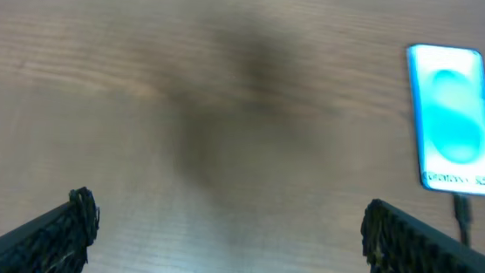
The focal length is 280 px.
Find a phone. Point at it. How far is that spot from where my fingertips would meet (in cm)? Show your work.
Where the fingertips would meet: pixel (226, 216), depth ≈ 9.5 cm
Phone: pixel (453, 119), depth ≈ 28.4 cm
Ahead = object depth - fingertip depth = 28.4 - 9.5 = 18.9 cm
Right of the fingertips ≈ 22.8 cm
Down from the fingertips ≈ -3.0 cm
Straight-line distance = √(ahead² + right² + down²) = √(18.9² + 22.8² + (-3.0)²) = 29.8 cm
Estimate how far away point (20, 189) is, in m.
0.257
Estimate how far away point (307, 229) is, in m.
0.256
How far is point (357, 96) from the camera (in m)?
0.298
